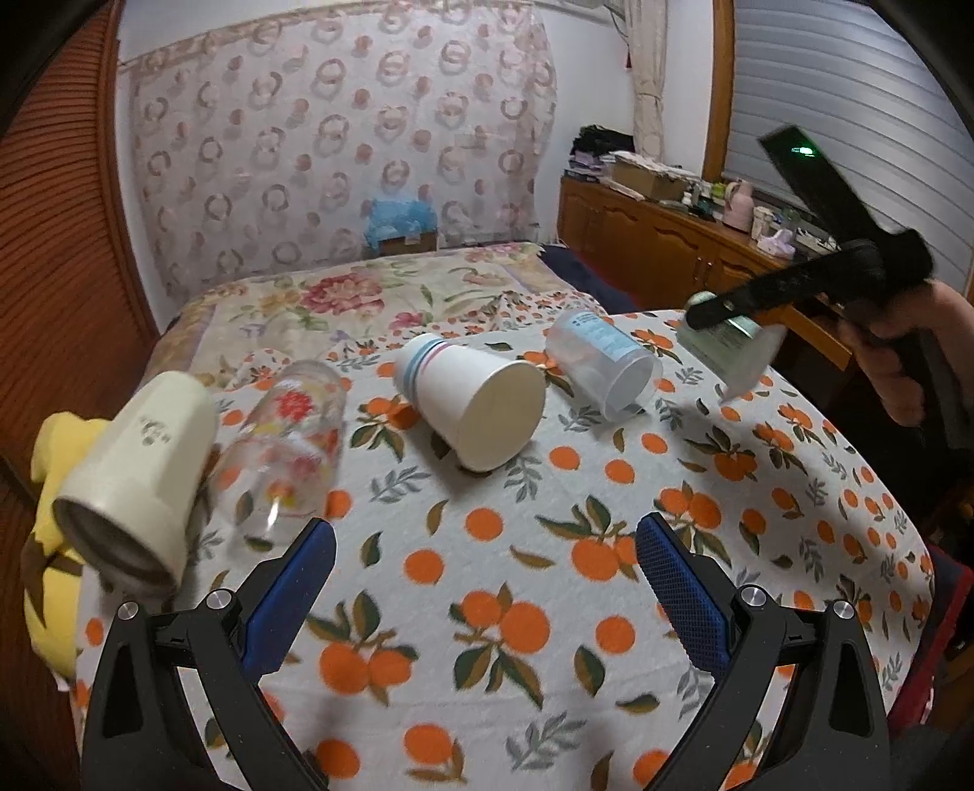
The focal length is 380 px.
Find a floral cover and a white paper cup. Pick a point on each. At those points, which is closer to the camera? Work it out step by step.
Floral cover: pixel (377, 292), depth ≈ 105.8 cm
White paper cup: pixel (472, 405), depth ≈ 19.2 cm
Comparison: 19.2 < 105.8
Answer: white paper cup
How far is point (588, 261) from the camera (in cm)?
198.8
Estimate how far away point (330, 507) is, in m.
0.206
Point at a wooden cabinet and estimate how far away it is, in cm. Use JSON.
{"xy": [664, 243], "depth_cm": 140.5}
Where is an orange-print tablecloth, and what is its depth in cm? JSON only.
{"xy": [548, 578], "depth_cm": 18.0}
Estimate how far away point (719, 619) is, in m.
0.060
